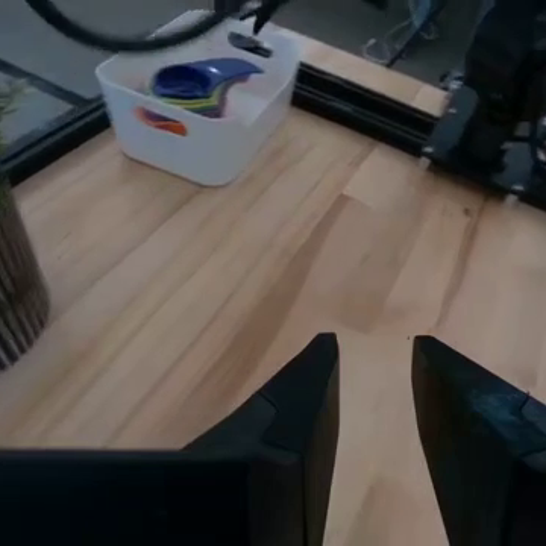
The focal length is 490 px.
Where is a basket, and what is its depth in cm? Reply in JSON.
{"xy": [208, 144], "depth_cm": 44.3}
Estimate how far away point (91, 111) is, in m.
0.50
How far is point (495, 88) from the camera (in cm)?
49.3
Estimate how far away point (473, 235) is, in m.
0.51
